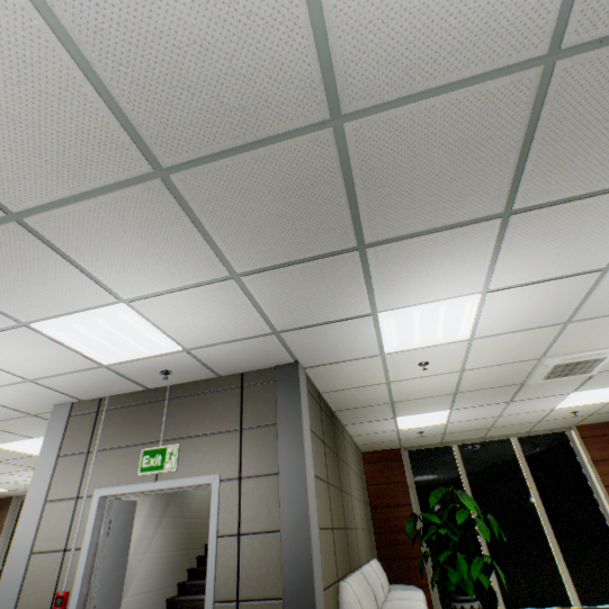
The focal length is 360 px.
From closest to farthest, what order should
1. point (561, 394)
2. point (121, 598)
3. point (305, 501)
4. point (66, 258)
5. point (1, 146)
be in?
point (1, 146) → point (66, 258) → point (305, 501) → point (121, 598) → point (561, 394)

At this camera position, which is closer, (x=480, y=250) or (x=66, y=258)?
(x=66, y=258)

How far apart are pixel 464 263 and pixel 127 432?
4214 millimetres

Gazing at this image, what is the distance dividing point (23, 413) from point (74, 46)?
5.39 m

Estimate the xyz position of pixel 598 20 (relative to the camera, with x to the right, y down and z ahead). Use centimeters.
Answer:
(126, -121, 154)

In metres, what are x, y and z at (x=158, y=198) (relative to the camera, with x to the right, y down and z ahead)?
(-0.88, -0.63, 2.14)

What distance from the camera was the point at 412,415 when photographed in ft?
22.1

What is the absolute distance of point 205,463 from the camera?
397 cm

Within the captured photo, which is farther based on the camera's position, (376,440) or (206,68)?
(376,440)

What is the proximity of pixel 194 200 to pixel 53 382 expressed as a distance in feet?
11.4

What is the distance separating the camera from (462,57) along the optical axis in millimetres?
1621

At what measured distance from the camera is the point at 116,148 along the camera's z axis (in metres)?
1.85

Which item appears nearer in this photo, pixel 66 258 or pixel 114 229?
pixel 114 229

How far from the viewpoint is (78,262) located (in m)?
2.56

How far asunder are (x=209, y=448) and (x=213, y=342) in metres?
1.26

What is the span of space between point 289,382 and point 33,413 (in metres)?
3.88

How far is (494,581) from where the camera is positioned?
7598 mm

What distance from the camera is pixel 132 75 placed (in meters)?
1.58

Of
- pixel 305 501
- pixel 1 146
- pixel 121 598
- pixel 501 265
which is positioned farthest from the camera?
pixel 121 598

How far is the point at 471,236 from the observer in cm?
265

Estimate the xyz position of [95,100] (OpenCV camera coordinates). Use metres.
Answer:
(-0.97, -0.94, 1.65)

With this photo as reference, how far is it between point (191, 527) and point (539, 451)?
7.95 metres

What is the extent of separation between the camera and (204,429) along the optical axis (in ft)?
13.7
